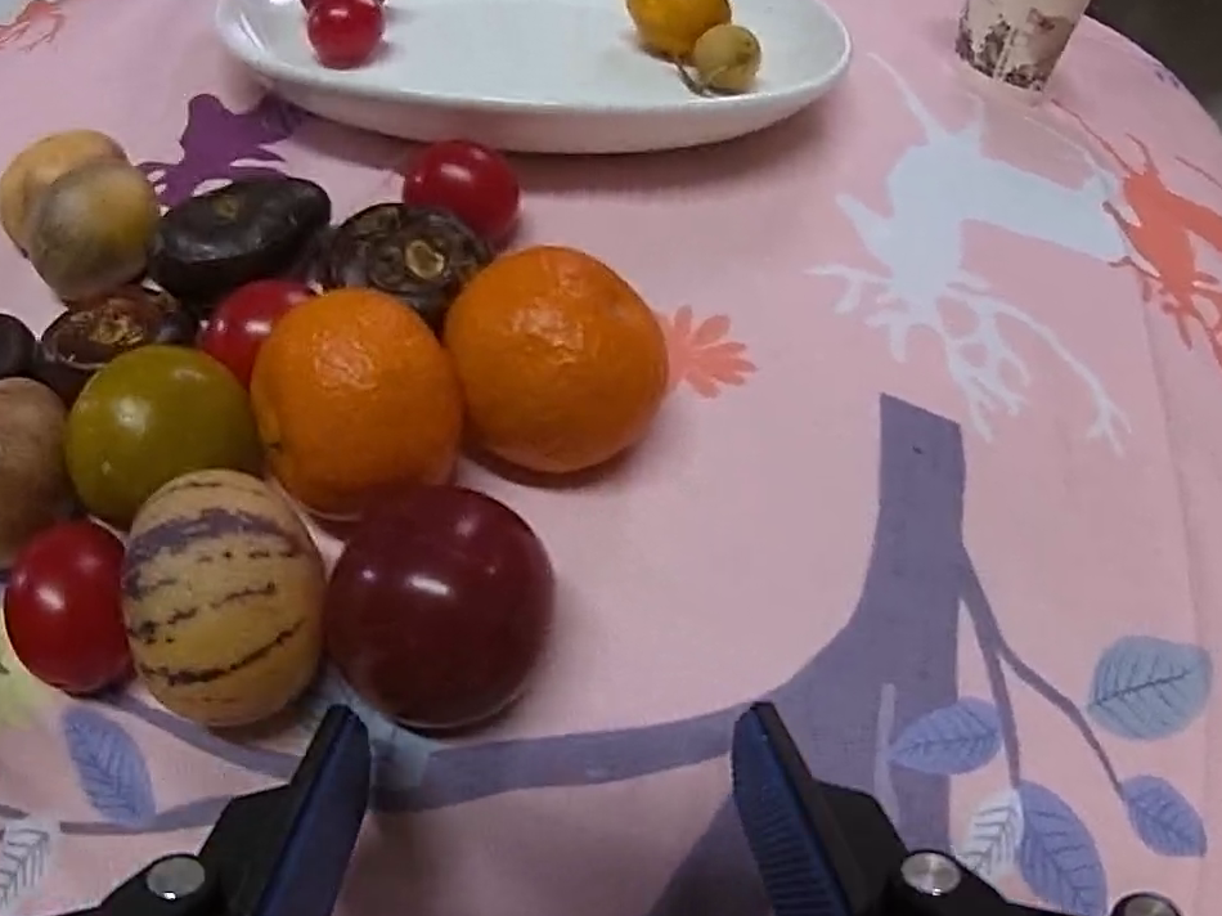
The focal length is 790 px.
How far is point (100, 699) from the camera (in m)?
0.13
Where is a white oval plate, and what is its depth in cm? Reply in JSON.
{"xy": [511, 45], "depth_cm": 28.1}
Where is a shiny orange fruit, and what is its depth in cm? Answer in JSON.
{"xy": [553, 341], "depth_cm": 14.4}
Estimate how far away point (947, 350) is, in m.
0.20
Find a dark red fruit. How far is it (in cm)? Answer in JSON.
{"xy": [439, 584], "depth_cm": 11.8}
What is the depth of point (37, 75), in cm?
27.4
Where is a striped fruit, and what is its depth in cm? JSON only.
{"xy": [218, 573], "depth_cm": 11.0}
